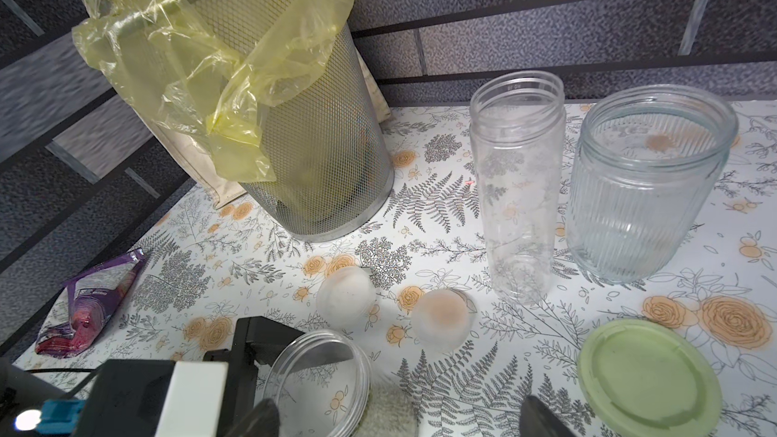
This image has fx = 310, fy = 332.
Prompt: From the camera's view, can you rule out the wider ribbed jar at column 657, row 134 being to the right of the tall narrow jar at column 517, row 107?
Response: no

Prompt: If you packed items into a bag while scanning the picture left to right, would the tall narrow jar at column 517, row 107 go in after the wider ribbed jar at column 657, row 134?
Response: no

